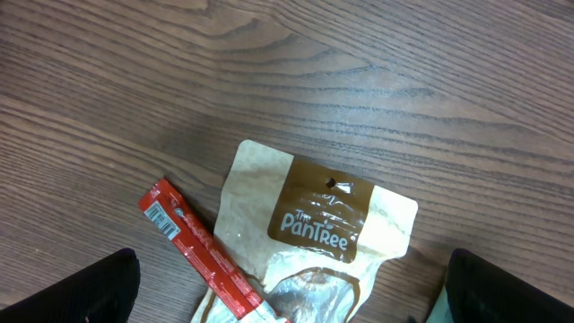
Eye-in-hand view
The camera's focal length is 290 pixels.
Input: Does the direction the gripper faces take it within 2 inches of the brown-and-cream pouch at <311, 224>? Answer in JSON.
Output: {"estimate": false}
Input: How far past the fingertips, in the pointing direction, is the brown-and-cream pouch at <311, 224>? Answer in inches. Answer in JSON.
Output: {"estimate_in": 4.2}
